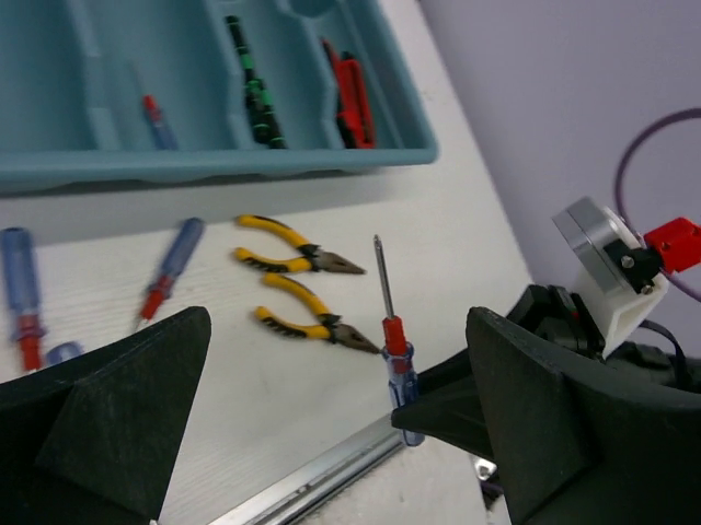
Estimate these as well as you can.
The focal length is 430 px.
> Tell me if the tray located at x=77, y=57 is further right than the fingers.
No.
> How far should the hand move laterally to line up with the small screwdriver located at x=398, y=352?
3.2 centimetres right.
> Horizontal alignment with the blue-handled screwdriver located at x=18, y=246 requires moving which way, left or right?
Left.
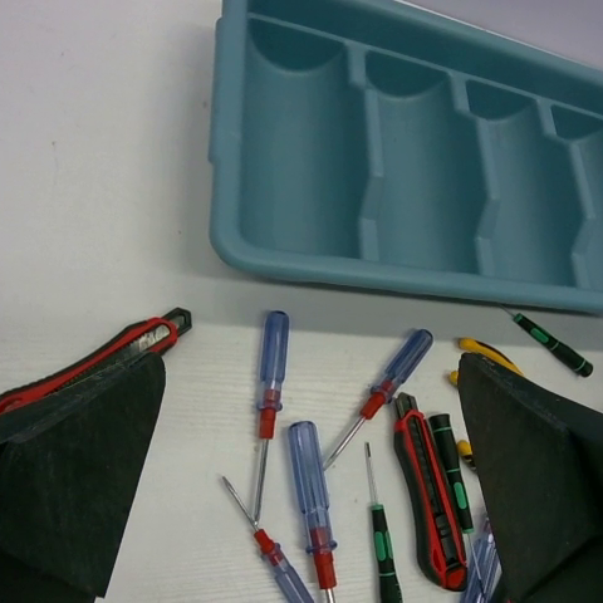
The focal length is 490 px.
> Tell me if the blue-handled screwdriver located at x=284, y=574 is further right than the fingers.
No.
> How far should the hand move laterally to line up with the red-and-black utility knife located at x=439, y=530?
9.5 centimetres right.
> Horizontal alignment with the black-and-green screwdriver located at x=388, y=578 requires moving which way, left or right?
Right.
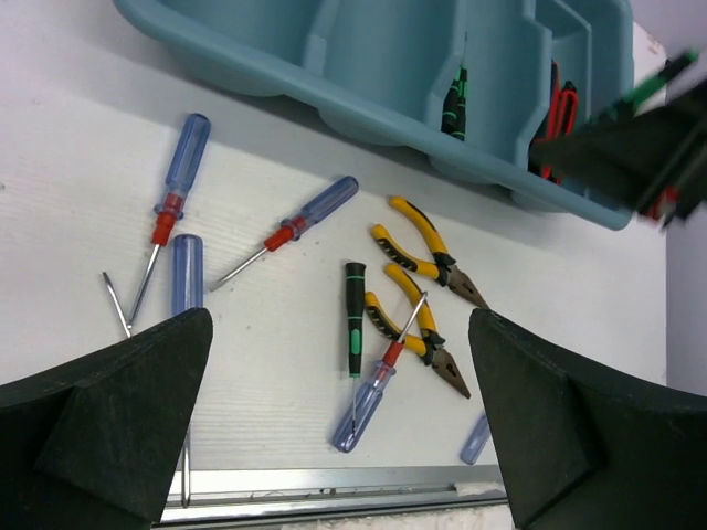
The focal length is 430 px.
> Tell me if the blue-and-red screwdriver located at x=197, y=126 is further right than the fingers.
No.
